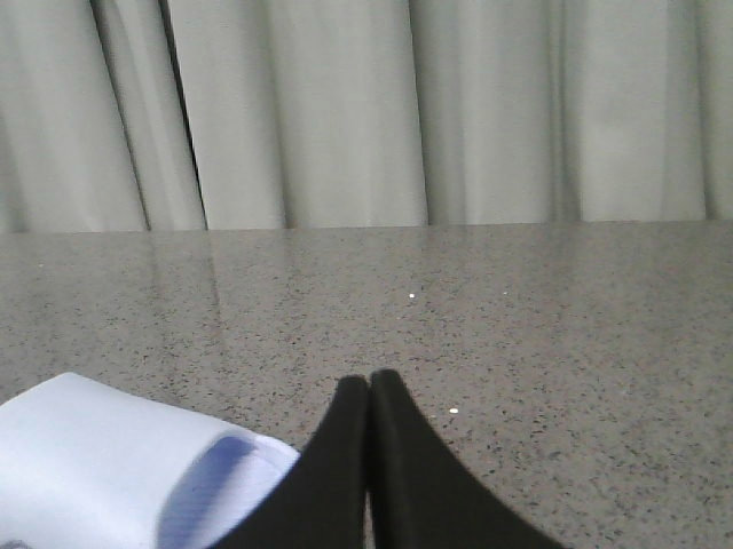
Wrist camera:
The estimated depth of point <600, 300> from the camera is 41.3 cm.
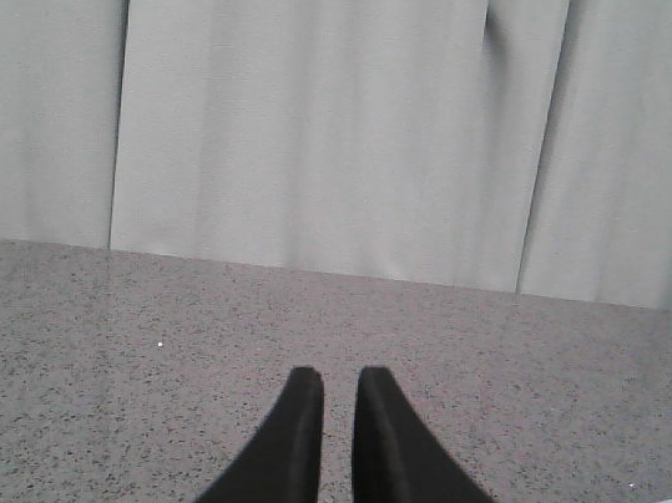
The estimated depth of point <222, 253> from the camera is 62.8 cm.
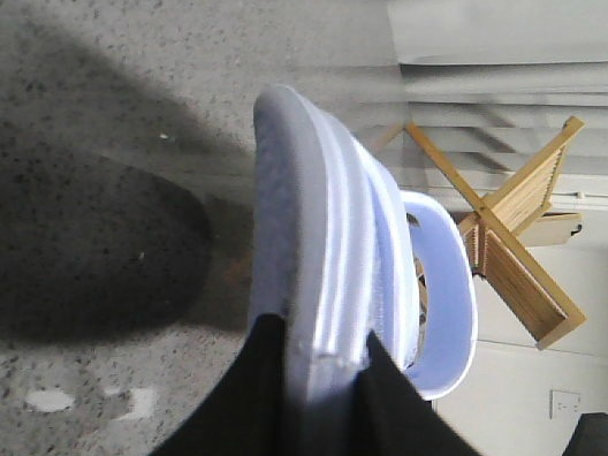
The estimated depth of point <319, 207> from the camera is 10.0 cm.
